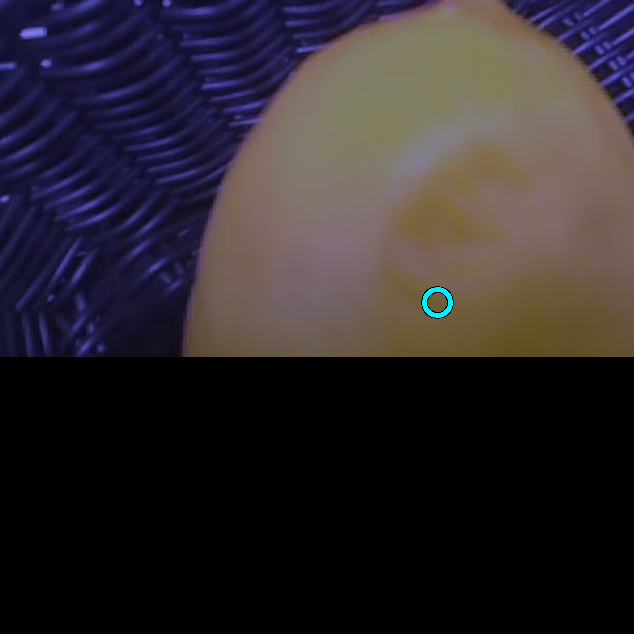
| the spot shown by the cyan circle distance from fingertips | 3.6cm |
